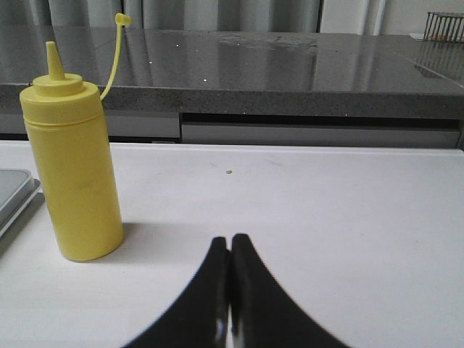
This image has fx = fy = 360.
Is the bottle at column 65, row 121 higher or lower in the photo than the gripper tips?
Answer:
higher
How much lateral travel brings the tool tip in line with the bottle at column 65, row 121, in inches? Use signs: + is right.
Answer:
-5.3
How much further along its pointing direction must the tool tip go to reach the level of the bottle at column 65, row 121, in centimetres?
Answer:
18.0
